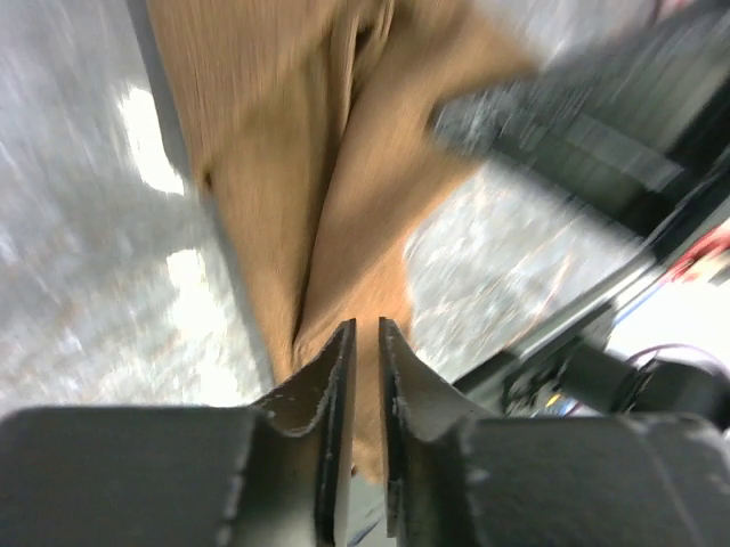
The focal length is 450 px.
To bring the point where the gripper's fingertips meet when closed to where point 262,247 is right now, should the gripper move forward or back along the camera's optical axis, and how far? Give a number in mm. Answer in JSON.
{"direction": "forward", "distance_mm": 29}

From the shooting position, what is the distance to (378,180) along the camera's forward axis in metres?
0.174

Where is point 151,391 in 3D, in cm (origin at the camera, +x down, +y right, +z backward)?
(4.7, -8.9, -18.0)

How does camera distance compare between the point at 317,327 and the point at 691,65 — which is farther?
the point at 317,327

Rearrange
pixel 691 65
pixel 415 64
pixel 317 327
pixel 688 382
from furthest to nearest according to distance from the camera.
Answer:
1. pixel 688 382
2. pixel 317 327
3. pixel 415 64
4. pixel 691 65

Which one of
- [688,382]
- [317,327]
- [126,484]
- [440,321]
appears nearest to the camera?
[126,484]

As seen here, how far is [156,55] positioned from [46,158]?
4.7cm

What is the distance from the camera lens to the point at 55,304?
147 millimetres

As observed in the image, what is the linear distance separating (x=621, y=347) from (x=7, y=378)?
62.5 cm

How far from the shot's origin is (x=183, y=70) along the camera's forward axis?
0.445 feet

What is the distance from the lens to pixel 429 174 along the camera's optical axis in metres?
0.169

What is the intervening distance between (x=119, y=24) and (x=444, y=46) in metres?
0.103

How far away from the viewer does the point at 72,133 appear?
0.440ft

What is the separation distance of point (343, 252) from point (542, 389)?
0.318 metres

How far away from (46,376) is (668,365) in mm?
427

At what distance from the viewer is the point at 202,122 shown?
0.144 m

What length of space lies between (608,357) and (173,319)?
38.7 cm

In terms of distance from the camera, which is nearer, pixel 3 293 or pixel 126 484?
pixel 126 484

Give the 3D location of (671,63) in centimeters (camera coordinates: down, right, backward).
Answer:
(-5.9, 8.3, -12.2)

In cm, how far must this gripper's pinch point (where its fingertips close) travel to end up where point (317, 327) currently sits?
5.2

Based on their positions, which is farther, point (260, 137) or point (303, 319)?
point (303, 319)

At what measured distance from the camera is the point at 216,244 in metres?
0.176

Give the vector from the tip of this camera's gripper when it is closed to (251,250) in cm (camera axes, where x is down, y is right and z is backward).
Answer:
(-2.9, -4.6, -2.7)

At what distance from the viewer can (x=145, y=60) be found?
0.459ft

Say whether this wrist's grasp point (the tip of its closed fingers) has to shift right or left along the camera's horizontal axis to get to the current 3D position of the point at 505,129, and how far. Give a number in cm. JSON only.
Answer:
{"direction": "right", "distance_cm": 4.7}

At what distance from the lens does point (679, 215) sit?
0.132 m

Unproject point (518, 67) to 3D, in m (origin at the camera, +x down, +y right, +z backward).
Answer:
(-0.072, 0.051, -0.154)
